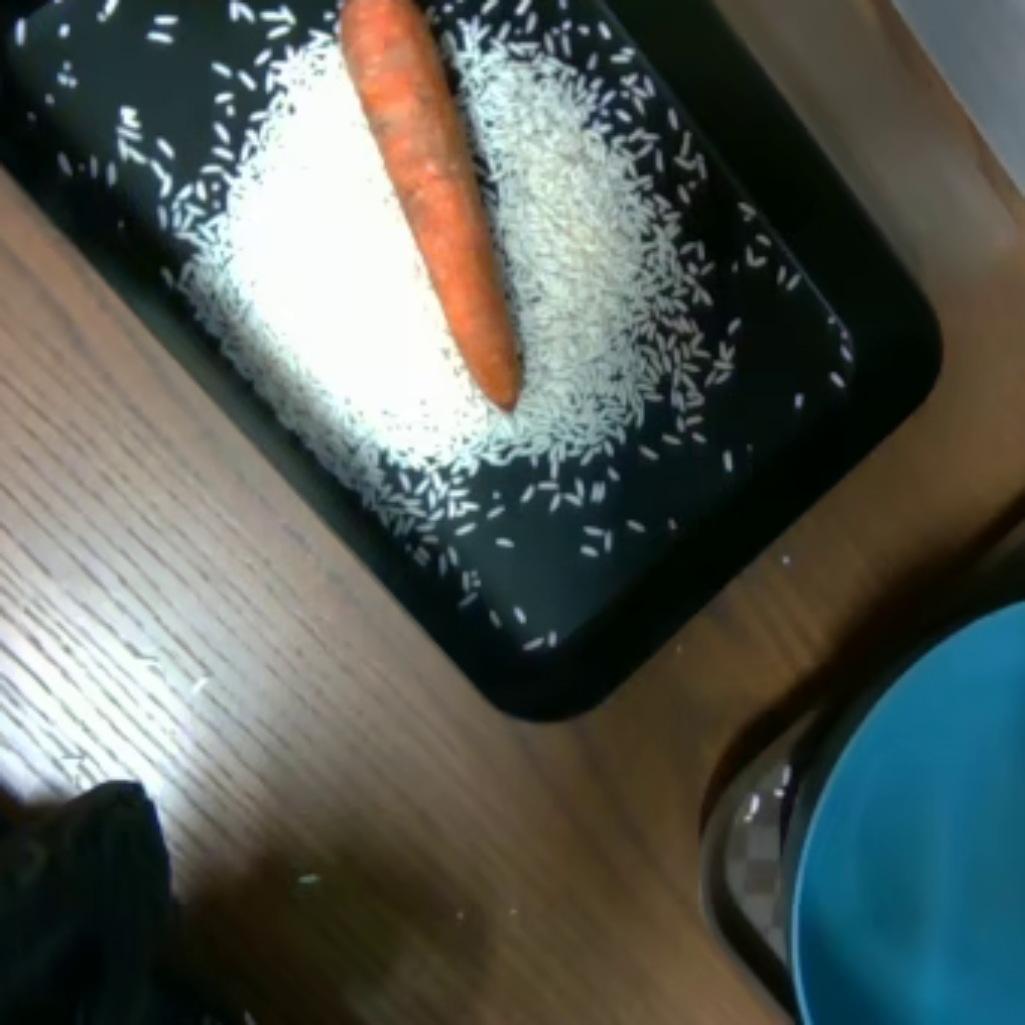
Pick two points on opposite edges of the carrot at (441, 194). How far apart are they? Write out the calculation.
Physical size ~ 2.3 cm
Opposite edges: (402, 210), (475, 182)
Size in pixels = sqrt((475 - 402)**2 + (210 - 182)**2) = 78 px
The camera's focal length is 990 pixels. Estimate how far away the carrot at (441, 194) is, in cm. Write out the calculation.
Depth = focal length * physical size / size in pixels = 990 * 2.3 / 78 = 29.2 cm
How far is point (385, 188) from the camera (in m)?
0.30
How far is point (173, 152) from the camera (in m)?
0.29
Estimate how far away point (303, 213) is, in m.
0.30
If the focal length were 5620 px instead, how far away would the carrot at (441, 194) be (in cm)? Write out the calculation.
Depth = focal length * physical size / size in pixels = 5620 * 2.3 / 78 = 165.7 cm
